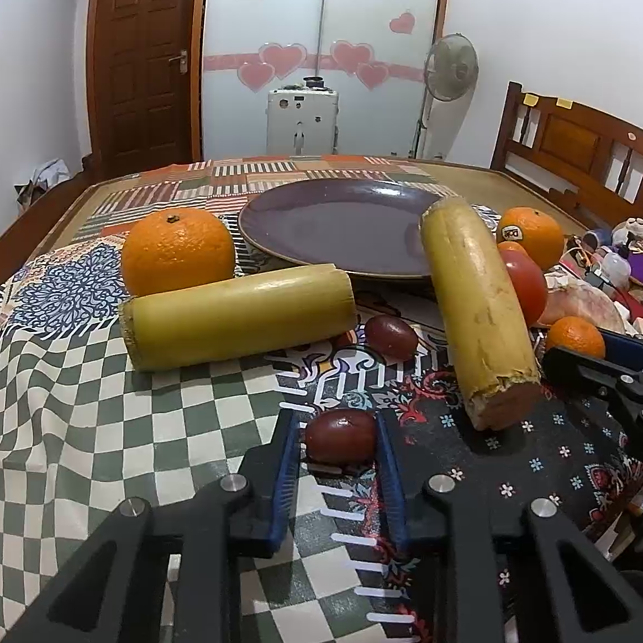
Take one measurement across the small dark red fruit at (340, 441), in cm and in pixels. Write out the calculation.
True size ≈ 2.2 cm
Opposite edges: (340, 407), (340, 468)
Size in the image = 468 − 407 = 61 px
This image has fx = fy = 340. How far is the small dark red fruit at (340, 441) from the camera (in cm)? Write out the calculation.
Distance from the camera = focal length × true size / size in the image = 340 × 2.2 / 61 = 12.3 cm
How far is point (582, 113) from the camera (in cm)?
90.9
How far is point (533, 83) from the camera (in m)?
1.099
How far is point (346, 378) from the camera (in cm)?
15.4
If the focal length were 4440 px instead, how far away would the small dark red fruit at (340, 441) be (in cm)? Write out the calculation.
Distance from the camera = focal length × true size / size in the image = 4440 × 2.2 / 61 = 160.1 cm
